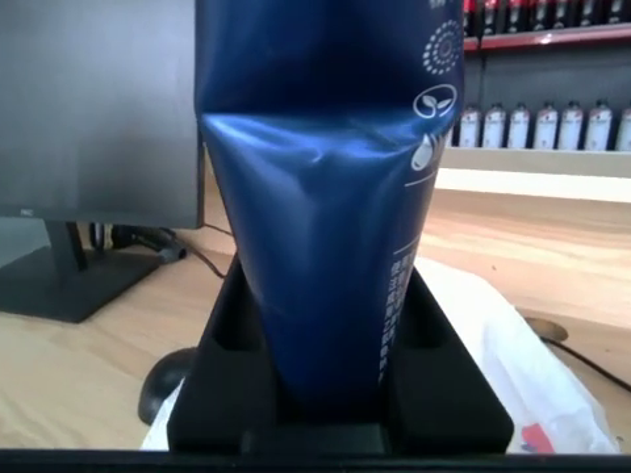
- Distance of the spot at (x=122, y=67) from the lens in inches? Roughly is fine.
- 18 inches
- Distance of the spot at (x=34, y=329) from the lens in inches? Roughly is fine.
- 19 inches
- Distance of the spot at (x=170, y=373) from the lens in inches? Roughly is fine.
- 14 inches
- Distance of the spot at (x=413, y=400) from the lens in inches? Roughly is fine.
- 3 inches
